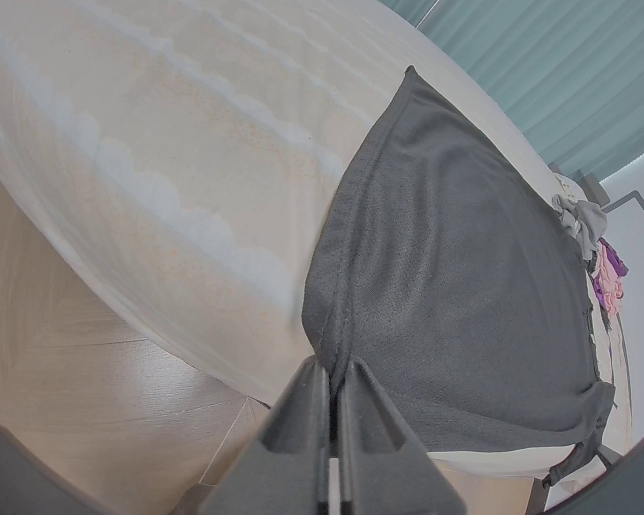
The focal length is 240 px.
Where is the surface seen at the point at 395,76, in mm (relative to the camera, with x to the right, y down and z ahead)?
(96, -238, 262)

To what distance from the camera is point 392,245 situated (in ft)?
0.435

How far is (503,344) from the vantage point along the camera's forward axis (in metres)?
0.152

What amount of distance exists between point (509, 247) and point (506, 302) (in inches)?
2.69

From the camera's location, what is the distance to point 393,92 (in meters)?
0.232

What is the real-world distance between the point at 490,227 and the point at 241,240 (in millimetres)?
217

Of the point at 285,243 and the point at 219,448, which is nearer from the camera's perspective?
the point at 285,243

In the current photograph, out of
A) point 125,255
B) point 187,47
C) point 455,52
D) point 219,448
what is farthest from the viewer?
point 455,52

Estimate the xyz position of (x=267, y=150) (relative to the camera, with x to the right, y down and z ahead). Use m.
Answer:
(-0.029, -0.056, 0.119)

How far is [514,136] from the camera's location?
25.93 inches

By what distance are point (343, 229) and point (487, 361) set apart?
0.438 feet

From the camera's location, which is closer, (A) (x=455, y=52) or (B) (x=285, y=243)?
(B) (x=285, y=243)

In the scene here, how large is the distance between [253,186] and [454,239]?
0.141 m

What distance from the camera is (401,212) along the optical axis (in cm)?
14.6

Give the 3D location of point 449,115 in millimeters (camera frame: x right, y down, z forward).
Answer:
(165, -182, 260)

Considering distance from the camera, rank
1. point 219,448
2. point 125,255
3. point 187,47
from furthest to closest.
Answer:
point 219,448
point 187,47
point 125,255

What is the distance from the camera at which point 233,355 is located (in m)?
0.117

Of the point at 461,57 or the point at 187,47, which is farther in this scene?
the point at 461,57

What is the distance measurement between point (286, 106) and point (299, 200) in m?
0.073

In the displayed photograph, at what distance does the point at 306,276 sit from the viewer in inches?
4.24

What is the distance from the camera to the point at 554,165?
3.963 feet

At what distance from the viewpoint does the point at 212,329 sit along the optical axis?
0.108 meters

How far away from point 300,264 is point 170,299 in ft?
0.210
